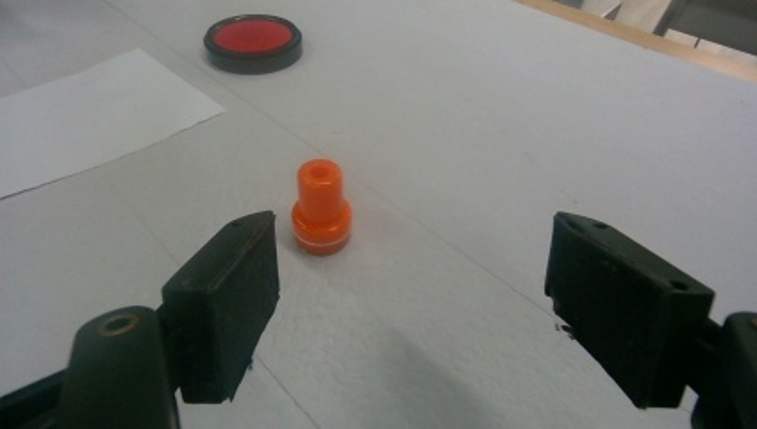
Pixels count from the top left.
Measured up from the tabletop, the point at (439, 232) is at 0.000m.
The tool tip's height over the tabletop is 0.054m.
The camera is 0.142m above the tabletop.
